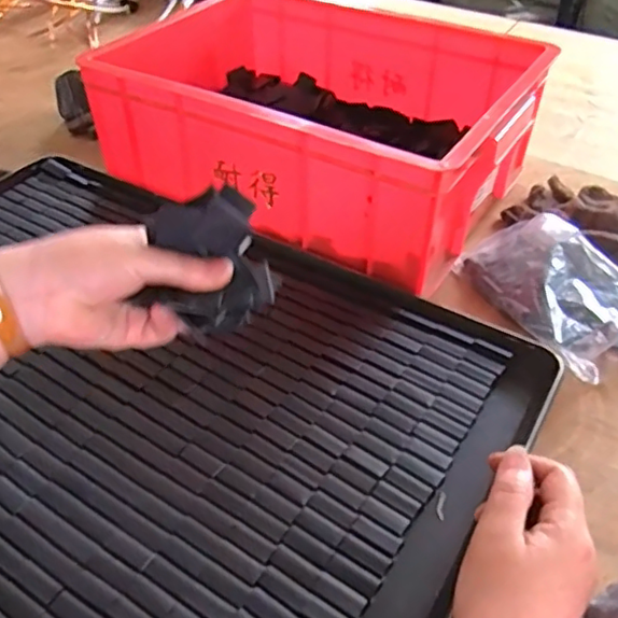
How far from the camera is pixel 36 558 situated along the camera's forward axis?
0.402 meters

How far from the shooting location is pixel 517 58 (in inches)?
26.81

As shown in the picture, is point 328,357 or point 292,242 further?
point 292,242

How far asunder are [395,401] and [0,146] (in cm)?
63.7

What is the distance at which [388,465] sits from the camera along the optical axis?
1.476 feet

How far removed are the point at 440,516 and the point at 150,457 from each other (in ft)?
0.670

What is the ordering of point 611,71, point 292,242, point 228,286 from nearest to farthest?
1. point 228,286
2. point 292,242
3. point 611,71

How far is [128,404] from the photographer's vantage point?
0.486 m

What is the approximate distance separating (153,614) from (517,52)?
622 mm

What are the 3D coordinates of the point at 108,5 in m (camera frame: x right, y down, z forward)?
(-0.356, -0.538, 1.143)

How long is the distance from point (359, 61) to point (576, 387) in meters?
0.475

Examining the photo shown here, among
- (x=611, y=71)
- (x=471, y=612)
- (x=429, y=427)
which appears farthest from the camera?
(x=611, y=71)

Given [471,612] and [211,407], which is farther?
[211,407]

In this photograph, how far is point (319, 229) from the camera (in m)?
0.607

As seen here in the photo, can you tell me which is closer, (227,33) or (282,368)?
(282,368)

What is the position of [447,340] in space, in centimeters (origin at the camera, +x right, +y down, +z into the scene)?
(11.5, 2.6, 53.8)

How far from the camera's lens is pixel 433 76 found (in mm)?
750

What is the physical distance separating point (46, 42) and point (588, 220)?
2.917 feet

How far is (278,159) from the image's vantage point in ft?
1.899

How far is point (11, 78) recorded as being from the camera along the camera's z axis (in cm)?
94.7

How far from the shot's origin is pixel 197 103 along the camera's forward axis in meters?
0.586

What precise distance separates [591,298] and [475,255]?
0.400 feet

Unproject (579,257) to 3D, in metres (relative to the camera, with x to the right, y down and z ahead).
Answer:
(0.252, -0.048, 0.604)
